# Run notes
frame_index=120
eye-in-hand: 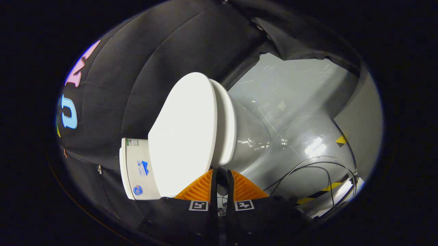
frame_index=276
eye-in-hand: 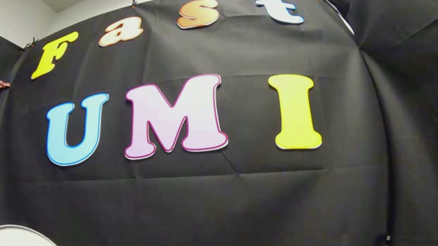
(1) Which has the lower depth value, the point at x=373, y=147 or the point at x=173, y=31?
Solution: the point at x=373, y=147
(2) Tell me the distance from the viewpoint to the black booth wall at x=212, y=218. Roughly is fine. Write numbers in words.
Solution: fifty-three centimetres
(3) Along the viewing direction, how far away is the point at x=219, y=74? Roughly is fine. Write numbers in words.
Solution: sixty-six centimetres
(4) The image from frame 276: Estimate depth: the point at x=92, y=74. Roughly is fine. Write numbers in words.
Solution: seventy-two centimetres
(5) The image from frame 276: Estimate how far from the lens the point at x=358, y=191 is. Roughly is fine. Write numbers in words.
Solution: fifty-two centimetres
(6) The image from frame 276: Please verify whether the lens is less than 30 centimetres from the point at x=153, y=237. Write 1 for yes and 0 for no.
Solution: 0
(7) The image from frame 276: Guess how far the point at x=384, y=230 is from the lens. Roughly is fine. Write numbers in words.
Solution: forty-seven centimetres
